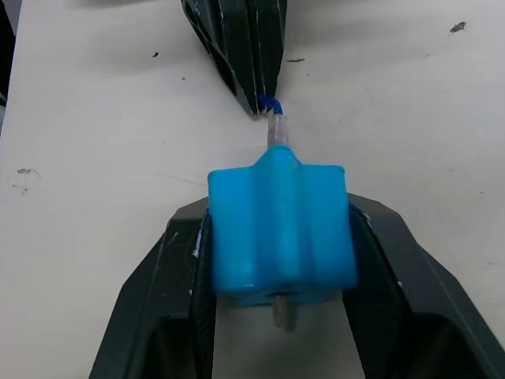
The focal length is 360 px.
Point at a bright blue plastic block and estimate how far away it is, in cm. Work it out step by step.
Position in the image: (277, 209)
Edges: (212, 227), (348, 220)
Span in pixels = √((348 − 212)² + (227 − 220)²) = 136 px
True span ≈ 3.0 cm
Depth = focal length × true span / span in pixels = 360 × 3.0 / 136 = 7.9 cm
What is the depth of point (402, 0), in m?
0.139
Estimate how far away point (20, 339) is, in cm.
9.2
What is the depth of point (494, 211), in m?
0.100
